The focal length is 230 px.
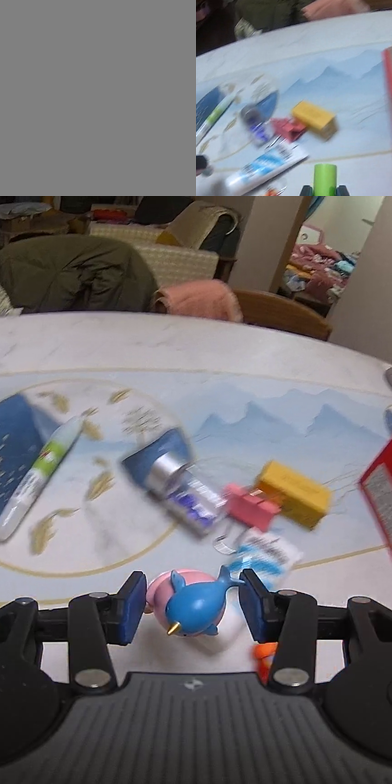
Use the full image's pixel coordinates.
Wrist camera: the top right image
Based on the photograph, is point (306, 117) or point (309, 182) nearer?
point (309, 182)

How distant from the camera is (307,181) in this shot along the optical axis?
31.0cm

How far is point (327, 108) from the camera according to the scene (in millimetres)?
401

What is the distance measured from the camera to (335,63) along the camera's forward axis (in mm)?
490

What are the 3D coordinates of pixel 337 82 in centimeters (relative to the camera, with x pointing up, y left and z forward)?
(3.1, -8.3, 44.3)

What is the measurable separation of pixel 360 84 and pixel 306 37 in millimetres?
254

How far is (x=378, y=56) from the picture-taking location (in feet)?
1.525

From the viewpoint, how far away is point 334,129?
35.2cm

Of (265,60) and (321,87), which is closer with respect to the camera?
(321,87)

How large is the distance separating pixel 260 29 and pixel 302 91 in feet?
3.083

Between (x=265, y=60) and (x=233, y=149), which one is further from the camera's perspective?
(x=265, y=60)

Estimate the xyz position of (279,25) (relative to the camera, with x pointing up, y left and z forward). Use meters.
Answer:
(0.414, 0.090, 1.283)

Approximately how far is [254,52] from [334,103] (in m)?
0.339

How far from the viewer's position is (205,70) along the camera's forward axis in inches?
27.11

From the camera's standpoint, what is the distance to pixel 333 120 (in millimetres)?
343

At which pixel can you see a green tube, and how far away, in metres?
[324,191], 0.132 metres

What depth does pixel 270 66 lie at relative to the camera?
561mm

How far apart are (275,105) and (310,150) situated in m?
0.134
